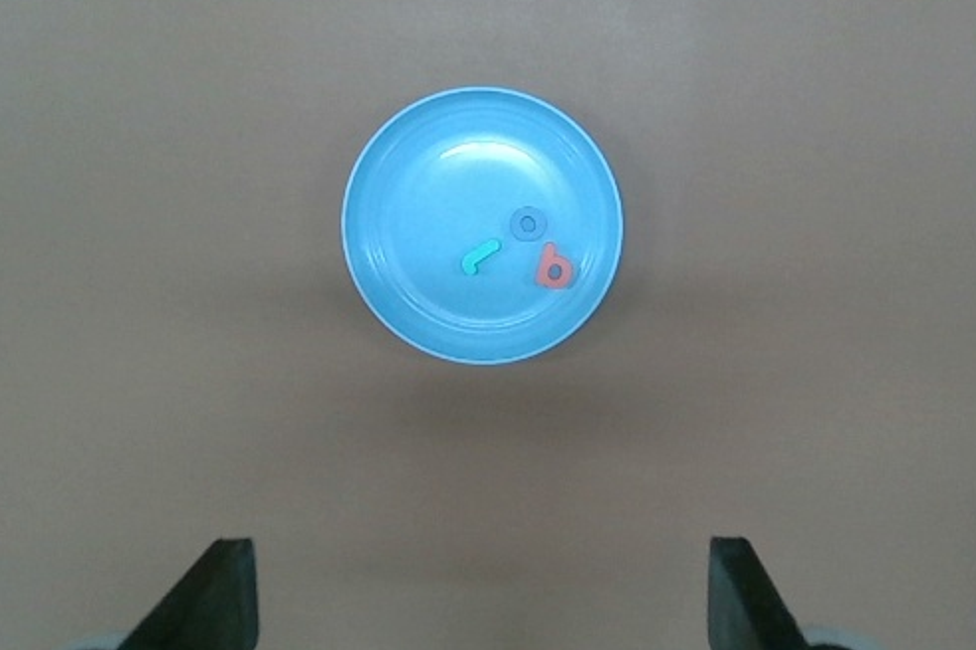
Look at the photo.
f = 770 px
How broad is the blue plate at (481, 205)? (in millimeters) ~198 millimeters
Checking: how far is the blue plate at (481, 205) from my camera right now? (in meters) ~0.558 meters
